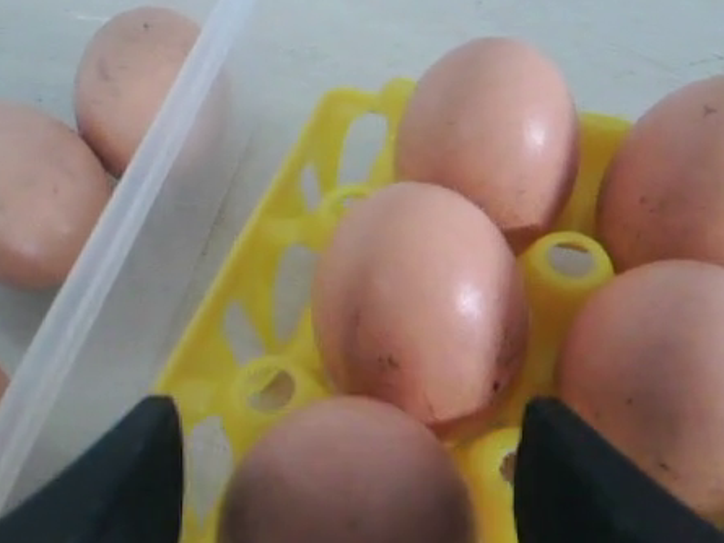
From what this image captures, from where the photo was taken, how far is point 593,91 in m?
0.266

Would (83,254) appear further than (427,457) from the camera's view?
Yes

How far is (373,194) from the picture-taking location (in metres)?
0.146

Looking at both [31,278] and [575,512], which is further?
[31,278]

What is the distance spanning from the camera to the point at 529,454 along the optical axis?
4.43 inches

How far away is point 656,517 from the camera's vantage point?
0.086 m

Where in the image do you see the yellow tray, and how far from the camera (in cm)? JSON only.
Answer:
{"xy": [269, 387], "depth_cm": 14.9}

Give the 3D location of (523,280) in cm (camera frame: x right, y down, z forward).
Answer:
(3.2, 0.2, 16.0)

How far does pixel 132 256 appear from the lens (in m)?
0.171

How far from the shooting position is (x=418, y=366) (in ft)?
0.441

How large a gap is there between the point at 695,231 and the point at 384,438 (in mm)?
74

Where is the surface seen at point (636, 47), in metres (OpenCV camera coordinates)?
(0.096, -0.078, 0.279)

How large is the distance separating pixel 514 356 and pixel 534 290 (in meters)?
0.020

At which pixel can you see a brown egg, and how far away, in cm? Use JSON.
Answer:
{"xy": [347, 532], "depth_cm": 10.8}

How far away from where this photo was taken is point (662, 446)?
0.124 meters

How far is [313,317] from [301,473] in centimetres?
3.8

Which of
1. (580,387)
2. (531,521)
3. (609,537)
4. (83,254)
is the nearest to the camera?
(609,537)

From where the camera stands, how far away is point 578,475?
0.095m

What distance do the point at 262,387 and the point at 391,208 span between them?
4.1cm
